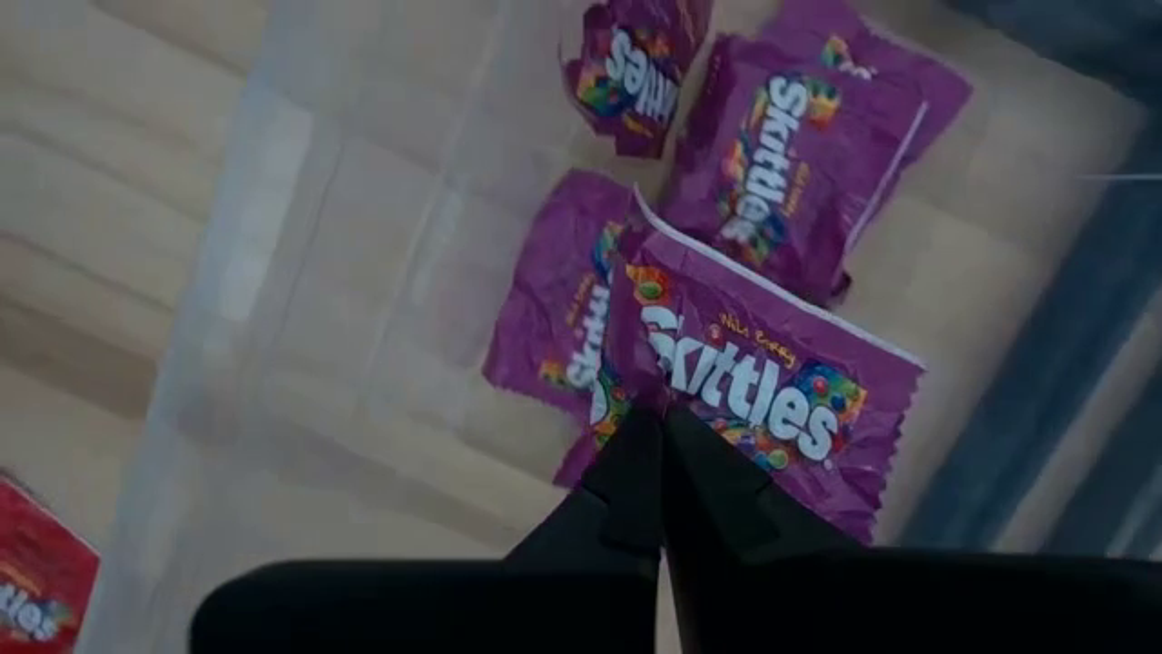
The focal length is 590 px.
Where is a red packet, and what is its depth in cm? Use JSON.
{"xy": [49, 560], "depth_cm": 24.1}
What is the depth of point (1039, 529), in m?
0.24
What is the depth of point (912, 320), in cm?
22.5
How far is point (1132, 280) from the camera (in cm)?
20.8
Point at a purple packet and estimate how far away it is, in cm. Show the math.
Location: (541, 362)
Endpoints: (534, 396), (594, 173)
Apparent size = sqrt((594 - 534)**2 + (396 - 173)**2) = 231 px
Actual size ~ 8.5 cm
Distance from the camera = focal length * actual size / apparent size = 590 * 8.5 / 231 = 21.7 cm
